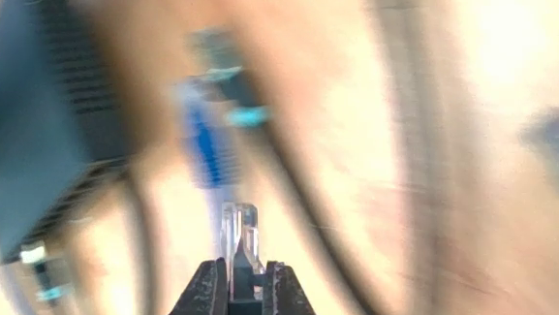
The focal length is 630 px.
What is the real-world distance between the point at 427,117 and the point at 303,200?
0.058 m

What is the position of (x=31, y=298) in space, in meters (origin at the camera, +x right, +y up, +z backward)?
(-0.160, -0.090, -0.388)

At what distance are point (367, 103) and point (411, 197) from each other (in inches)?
1.33

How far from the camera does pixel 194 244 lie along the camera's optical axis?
27.4 cm

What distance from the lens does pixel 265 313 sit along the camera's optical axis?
0.350 ft

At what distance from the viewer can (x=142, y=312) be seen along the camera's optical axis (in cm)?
30.5

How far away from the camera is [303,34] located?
22.3 cm

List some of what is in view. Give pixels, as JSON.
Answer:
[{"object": "plug", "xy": [240, 231]}]

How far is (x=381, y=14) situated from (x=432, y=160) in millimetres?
49

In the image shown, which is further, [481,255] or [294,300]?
[481,255]

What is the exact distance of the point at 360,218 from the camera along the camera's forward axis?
8.42 inches

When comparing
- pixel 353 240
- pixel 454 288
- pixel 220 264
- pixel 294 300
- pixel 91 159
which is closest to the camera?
pixel 294 300

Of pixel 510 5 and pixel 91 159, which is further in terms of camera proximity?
pixel 91 159

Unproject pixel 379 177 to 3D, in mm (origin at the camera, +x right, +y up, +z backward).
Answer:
(32, -7, -208)

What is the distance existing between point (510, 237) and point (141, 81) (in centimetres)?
17.6

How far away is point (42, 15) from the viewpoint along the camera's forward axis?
28.5 cm

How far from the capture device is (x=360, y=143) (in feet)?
0.693

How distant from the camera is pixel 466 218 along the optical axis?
18.9 cm
